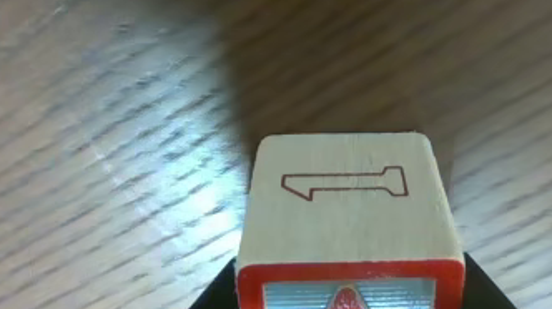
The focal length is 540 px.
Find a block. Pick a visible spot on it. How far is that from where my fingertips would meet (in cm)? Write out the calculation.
Where the fingertips would meet: pixel (341, 296), depth ≈ 9.5 cm
Block: pixel (349, 258), depth ≈ 7.0 cm
Forward = object depth - fingertip depth = 7.0 - 9.5 = -2.5 cm
Right of the fingertips ≈ 0.1 cm
Down from the fingertips ≈ -1.4 cm
Distance = √(forward² + right² + down²) = √((-2.5)² + 0.1² + (-1.4)²) = 2.9 cm
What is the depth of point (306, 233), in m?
0.074
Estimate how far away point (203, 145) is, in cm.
9.4
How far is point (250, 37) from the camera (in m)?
0.085
